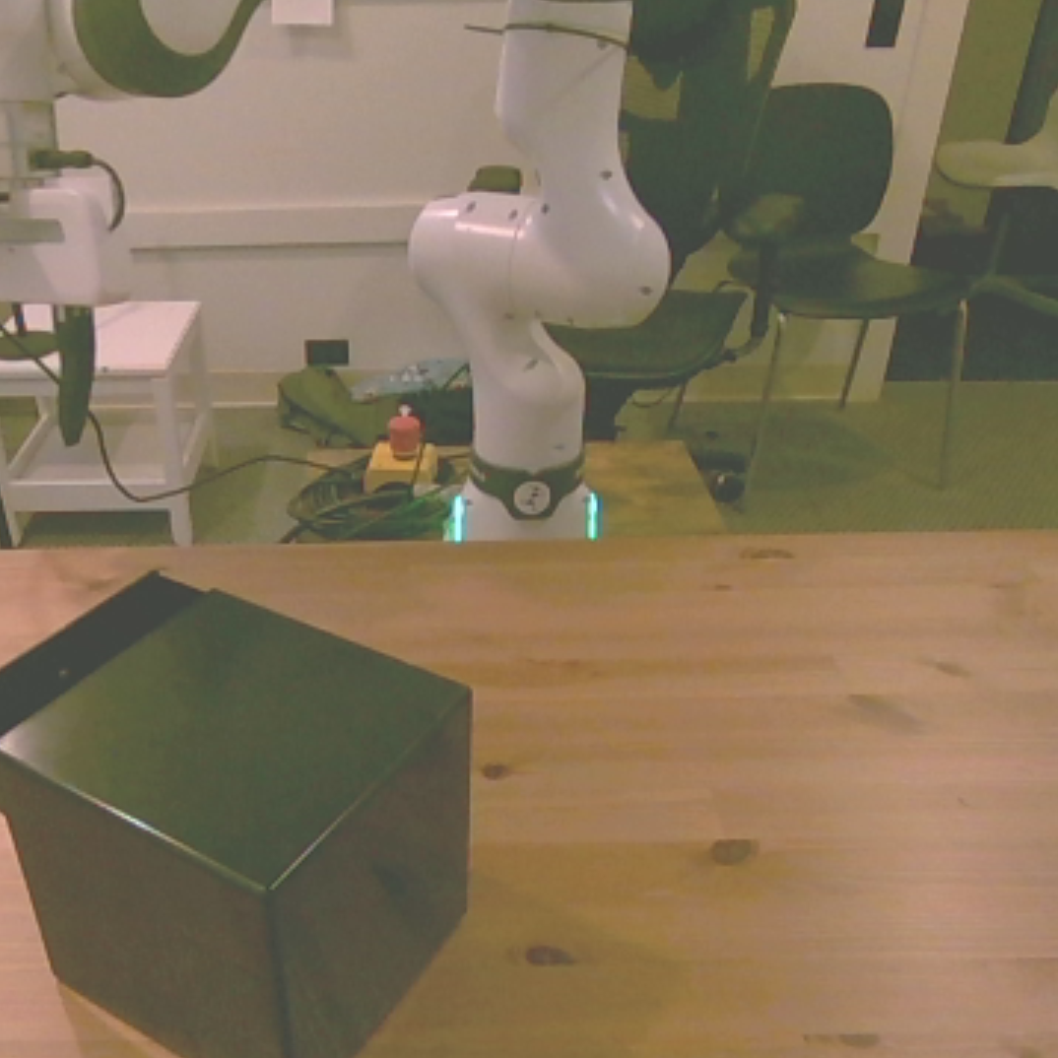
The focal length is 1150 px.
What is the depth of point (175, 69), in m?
0.715
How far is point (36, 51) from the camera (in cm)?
74.6
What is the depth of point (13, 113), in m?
0.738
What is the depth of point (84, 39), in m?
0.723
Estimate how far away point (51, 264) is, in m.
0.765
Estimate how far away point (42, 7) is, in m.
0.745
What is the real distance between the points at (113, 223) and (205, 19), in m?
0.135
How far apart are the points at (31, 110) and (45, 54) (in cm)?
4.5
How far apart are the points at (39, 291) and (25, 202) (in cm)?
5.6
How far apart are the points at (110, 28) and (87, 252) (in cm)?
13.2
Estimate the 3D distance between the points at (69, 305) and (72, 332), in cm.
1.8
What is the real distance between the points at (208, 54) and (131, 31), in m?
0.050
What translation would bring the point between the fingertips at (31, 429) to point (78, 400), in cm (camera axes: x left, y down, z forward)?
-4.3, -1.5, -3.4
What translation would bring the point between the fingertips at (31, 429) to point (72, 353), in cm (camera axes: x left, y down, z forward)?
-4.4, -4.3, -5.6
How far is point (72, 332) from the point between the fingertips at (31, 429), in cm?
9.6
